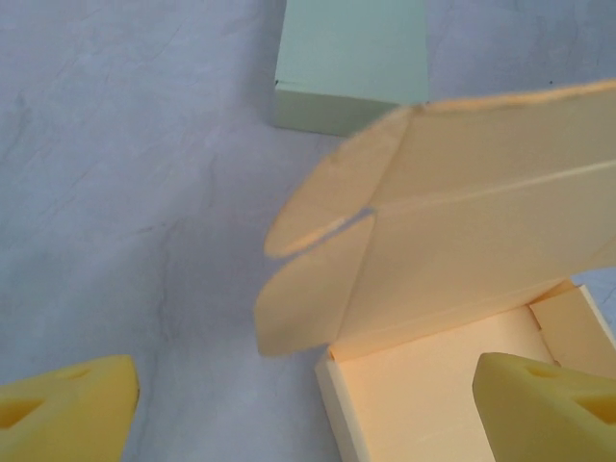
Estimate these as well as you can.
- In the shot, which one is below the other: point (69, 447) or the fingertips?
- Point (69, 447).
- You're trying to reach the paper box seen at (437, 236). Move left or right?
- Right.
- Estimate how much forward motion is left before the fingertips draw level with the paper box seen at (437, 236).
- 3.7 centimetres.
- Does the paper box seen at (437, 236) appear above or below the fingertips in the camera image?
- Above.
